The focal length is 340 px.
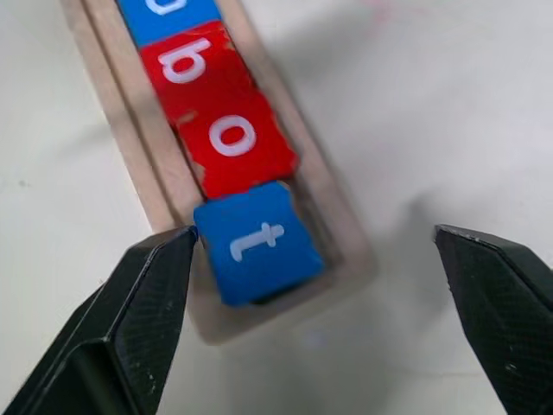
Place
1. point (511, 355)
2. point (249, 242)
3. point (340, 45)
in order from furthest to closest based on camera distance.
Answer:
point (340, 45) > point (249, 242) > point (511, 355)

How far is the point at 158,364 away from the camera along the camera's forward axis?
0.07m

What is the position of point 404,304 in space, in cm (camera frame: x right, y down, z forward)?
(4.8, 3.5, 12.3)

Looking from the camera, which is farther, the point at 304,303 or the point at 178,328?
the point at 304,303

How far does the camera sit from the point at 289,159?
0.12 meters

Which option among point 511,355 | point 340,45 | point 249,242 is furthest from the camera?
point 340,45

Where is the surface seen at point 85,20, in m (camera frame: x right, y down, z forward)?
(-0.076, -0.076, 0.138)

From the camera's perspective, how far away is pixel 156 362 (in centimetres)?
7.1

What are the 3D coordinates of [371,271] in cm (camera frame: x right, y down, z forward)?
(3.6, 2.3, 12.3)

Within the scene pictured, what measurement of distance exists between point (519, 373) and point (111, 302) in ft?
0.27

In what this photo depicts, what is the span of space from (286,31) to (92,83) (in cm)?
8.2

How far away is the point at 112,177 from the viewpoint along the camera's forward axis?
0.13 meters

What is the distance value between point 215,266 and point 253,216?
0.061 feet

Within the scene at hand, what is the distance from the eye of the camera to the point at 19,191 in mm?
131

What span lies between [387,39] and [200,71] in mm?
86

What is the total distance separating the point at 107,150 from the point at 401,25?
13.9 cm

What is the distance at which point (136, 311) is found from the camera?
64mm

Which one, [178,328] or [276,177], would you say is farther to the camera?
[276,177]

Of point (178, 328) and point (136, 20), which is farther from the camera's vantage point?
point (136, 20)

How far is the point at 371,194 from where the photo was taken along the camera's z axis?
0.13m

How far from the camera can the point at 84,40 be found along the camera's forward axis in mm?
137

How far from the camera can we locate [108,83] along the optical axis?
133 mm

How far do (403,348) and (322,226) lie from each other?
0.05 metres
